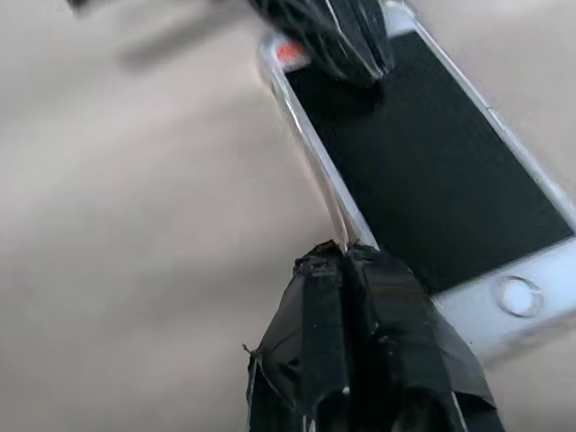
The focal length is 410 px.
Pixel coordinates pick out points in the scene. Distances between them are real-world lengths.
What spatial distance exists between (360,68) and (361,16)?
1.5cm

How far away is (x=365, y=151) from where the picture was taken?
114mm

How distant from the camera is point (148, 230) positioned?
0.11 m

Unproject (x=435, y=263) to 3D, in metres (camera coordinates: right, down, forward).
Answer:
(0.036, 0.012, 0.098)

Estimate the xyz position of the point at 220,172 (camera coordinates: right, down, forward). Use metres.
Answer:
(-0.019, -0.012, 0.117)

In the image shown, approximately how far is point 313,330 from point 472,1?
136 millimetres

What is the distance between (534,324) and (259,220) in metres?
0.07

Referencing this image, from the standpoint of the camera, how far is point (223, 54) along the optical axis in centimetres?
13.6

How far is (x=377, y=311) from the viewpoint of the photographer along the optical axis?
0.07m

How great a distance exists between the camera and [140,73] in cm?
13.6

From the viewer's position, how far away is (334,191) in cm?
11.0

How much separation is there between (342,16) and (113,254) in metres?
0.09

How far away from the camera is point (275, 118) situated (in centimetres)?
12.3

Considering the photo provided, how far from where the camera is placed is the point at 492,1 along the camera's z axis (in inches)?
5.55

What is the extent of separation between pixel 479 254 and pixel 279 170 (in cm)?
5.7

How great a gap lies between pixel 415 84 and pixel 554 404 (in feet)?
0.30

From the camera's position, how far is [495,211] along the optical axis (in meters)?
0.10

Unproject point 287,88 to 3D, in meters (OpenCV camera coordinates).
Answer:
(0.000, -0.039, 0.125)

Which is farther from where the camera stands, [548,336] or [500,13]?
[500,13]

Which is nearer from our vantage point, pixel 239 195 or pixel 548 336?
pixel 548 336
